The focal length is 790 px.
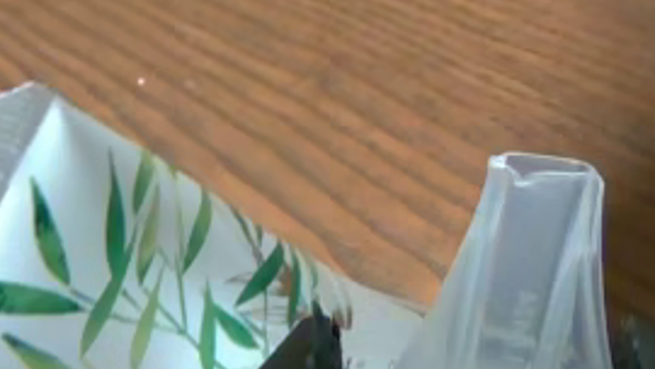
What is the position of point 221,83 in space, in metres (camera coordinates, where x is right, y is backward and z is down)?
(-0.045, -0.356, -0.044)

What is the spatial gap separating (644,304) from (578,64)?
90mm

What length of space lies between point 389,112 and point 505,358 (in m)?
0.225

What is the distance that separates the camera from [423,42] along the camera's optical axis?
1.030 feet

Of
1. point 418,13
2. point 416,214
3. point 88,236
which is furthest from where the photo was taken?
point 418,13

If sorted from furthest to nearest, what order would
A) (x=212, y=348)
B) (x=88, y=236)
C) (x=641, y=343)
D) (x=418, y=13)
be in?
(x=418, y=13)
(x=212, y=348)
(x=88, y=236)
(x=641, y=343)

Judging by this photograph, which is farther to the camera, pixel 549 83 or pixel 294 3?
pixel 294 3

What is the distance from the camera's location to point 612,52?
0.275 metres

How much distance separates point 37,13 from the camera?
1.390 ft

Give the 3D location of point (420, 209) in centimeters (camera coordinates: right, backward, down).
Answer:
(3.5, -29.6, 0.9)

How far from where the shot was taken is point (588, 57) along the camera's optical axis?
0.279 m

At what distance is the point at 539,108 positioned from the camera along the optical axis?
0.929 feet

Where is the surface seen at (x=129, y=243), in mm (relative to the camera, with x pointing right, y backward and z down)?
(-30, -135, 9)

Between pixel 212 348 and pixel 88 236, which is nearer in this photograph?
pixel 88 236

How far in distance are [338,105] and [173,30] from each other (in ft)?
0.328

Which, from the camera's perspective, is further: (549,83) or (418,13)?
(418,13)

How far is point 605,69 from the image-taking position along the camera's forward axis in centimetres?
27.4

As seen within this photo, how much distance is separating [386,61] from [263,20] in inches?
2.64

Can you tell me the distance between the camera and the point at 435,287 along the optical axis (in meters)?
0.285

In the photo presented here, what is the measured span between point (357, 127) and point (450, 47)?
49mm

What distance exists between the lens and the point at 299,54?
341 mm

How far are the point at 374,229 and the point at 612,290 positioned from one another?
0.092m

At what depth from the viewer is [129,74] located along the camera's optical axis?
0.382 metres
